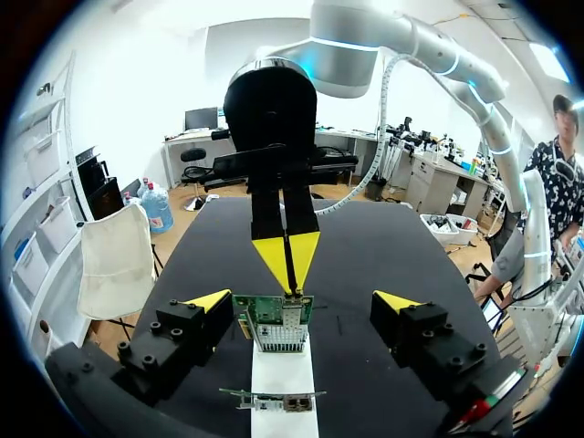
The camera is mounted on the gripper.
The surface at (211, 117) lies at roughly 2.37 meters from the camera.
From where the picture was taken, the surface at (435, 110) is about 2.17 meters away.
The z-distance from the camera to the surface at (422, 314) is 0.07 meters.
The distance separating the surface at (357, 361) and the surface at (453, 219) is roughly 2.21 meters.
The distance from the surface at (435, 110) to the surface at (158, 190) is 3.97 meters.
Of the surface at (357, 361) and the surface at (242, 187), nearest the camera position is the surface at (357, 361).
